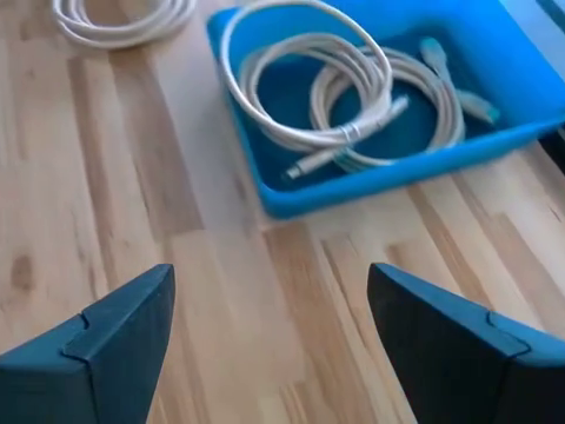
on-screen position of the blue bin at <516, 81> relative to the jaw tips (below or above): above
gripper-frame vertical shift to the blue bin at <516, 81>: up 46 millimeters
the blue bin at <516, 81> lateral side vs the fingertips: right
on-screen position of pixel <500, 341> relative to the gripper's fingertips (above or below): below
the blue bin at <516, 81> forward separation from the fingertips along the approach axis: 252 millimeters
